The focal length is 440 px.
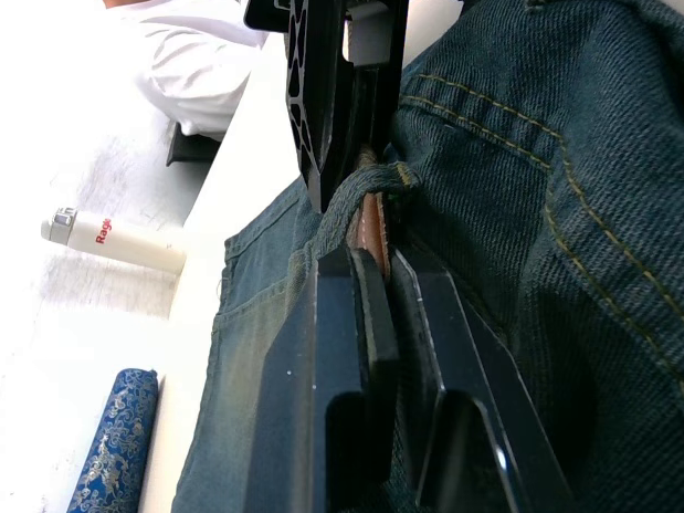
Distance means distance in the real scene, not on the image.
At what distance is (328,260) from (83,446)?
24.80 inches

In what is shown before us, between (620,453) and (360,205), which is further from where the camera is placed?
(360,205)

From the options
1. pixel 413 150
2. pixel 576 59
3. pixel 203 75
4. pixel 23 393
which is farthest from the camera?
pixel 203 75

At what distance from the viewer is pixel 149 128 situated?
934 millimetres

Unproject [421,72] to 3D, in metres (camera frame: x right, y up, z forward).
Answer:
(0.025, 0.059, 0.139)

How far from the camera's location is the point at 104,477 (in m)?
0.49

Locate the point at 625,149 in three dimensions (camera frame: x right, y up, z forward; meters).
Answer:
(0.051, 0.019, 0.077)

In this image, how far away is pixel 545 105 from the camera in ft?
0.34

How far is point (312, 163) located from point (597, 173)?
0.314ft

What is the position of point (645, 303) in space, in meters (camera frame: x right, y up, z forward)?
(0.047, -0.007, 0.067)

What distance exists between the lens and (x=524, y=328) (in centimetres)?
8.4

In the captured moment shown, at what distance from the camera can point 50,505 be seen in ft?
1.65

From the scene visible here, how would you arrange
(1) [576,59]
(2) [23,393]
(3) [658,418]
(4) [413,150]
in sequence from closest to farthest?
(3) [658,418]
(1) [576,59]
(4) [413,150]
(2) [23,393]

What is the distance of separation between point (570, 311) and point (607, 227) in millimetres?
16

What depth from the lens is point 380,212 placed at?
105 mm

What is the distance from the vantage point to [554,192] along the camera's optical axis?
0.09 metres

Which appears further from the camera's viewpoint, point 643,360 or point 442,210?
point 442,210

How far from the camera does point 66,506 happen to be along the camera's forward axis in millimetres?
509

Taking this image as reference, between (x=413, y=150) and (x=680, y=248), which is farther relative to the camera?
(x=413, y=150)

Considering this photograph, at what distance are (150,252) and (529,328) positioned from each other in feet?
2.35

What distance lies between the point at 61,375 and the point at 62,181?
370 mm

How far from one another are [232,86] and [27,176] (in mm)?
395

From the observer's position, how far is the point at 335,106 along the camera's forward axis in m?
0.14
